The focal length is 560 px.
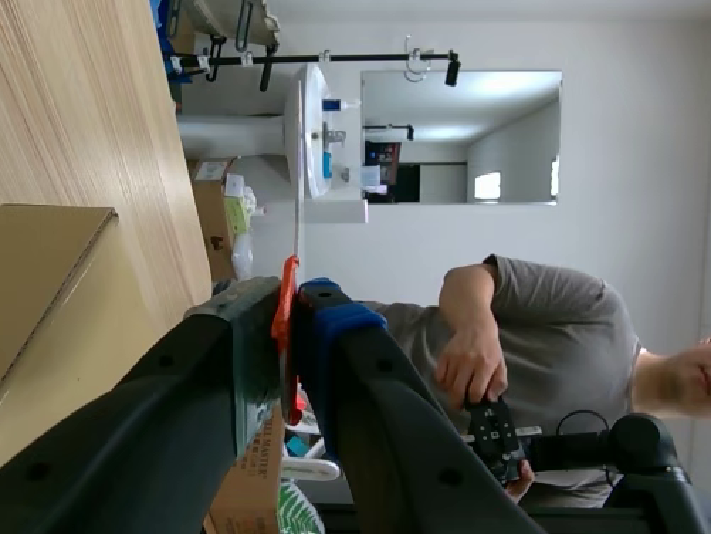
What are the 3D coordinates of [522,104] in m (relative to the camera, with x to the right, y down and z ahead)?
(0.788, -0.766, 2.638)

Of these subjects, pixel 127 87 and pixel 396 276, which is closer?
pixel 127 87

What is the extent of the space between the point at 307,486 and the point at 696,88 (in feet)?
8.090

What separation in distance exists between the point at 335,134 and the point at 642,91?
135.7cm

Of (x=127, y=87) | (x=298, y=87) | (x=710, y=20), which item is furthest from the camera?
(x=710, y=20)

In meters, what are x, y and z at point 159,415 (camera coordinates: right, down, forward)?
(-0.028, 0.021, 0.077)

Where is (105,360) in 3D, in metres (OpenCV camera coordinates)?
(-0.078, 0.029, 0.169)

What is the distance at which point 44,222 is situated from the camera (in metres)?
0.169

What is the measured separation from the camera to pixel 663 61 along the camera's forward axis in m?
2.434

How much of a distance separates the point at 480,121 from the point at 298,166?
1.009 metres

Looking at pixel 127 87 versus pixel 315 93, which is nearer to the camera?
pixel 127 87

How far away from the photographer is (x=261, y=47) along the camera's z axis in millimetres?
2322

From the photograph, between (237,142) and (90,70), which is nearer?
(90,70)

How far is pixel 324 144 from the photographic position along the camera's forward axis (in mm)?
2445

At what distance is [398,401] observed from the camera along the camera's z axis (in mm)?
81

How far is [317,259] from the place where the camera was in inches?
102.43

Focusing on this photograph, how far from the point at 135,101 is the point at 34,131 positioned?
0.489 ft

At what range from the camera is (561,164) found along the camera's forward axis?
2508 millimetres

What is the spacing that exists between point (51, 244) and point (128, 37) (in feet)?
1.085

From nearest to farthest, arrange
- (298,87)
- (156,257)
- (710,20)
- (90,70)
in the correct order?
(90,70) → (156,257) → (298,87) → (710,20)

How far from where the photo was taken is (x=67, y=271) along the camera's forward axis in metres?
0.152

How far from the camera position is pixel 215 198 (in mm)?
2075

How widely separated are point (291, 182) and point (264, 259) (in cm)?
36.9
